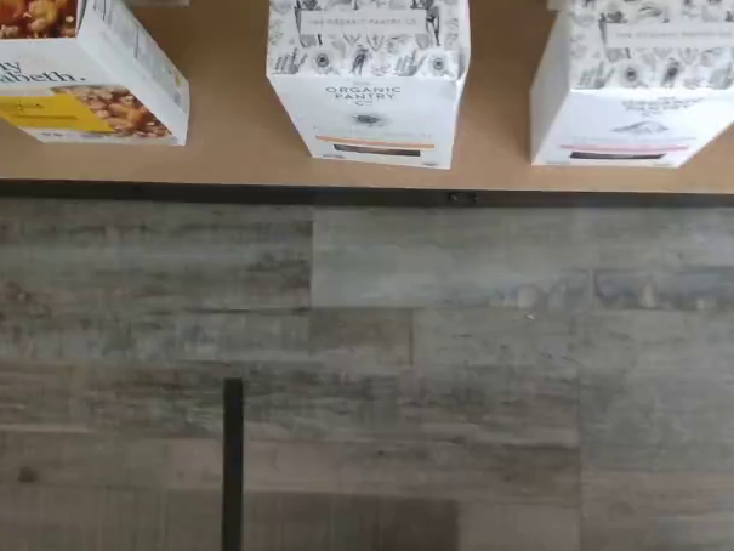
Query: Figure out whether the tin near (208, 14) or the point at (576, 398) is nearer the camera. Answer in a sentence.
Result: I don't see any tin in this image.
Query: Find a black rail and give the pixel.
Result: (464, 196)
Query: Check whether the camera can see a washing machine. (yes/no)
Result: No
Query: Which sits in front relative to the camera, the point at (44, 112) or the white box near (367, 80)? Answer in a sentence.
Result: The white box near (367, 80) is in front.
